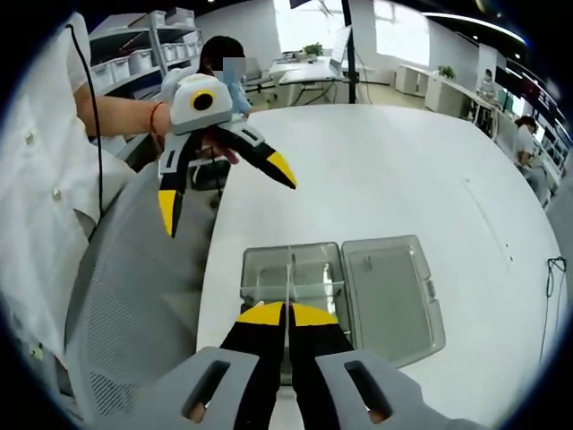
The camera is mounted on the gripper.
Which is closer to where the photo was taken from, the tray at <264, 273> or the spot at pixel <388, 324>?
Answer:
It looks like the spot at pixel <388, 324> is nearer.
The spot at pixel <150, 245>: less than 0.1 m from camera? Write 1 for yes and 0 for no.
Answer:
0
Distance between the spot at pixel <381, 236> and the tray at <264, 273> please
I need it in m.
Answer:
Around 0.184 m, point to point.
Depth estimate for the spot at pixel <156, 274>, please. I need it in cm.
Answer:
It's about 21.7 cm away.
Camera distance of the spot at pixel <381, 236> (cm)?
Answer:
Looks like 26.6 cm.
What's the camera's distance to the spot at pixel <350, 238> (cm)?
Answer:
Roughly 27.2 cm.
